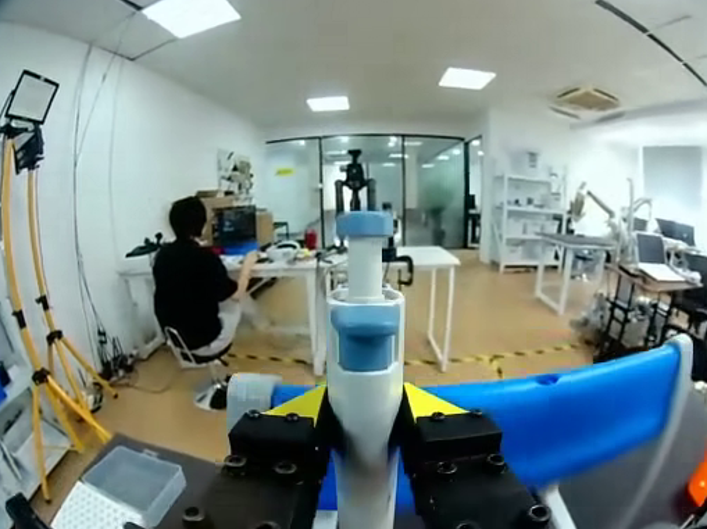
**Using depth, how far is the spot at pixel (541, 165) from the pipette seen at (366, 333) in metres?**
4.96 m

**How far is the spot at pixel (452, 86) beyond the pipette seen at (366, 333) as seen from the camera in metres?**
3.16 m

**Where along the depth axis is the spot at pixel (338, 54), counting from the camera in metres?**
2.51 m

**What is the distance between the camera and the spot at pixel (547, 303) in metres?**
2.64 m

**How far off is the spot at pixel (384, 90) from whoever took this picture in metres?**
3.63 m

**Estimate how far from the lens the spot at pixel (195, 443) is. Report lengths in metres.**
1.14 m

**Which lies at a shorter distance from the camera: the spot at pixel (541, 165) or the spot at pixel (206, 254)?**
the spot at pixel (206, 254)

**Tell me the distance between the spot at pixel (206, 254) and the spot at pixel (195, 443). Report lengths in metres.**
0.97 m

